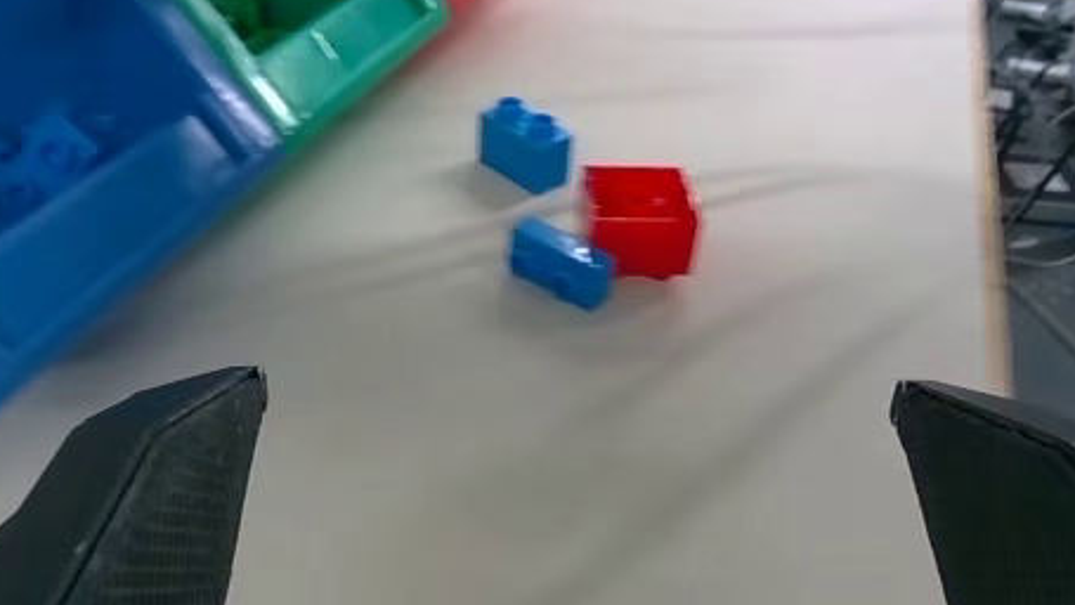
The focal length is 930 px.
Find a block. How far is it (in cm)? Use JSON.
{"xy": [641, 211], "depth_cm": 27.9}
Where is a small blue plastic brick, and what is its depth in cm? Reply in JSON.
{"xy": [525, 142], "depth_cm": 30.8}
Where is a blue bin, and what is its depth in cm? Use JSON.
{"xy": [1, 128], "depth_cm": 29.5}
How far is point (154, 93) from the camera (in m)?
0.264
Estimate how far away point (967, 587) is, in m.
0.086
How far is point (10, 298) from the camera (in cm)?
20.5
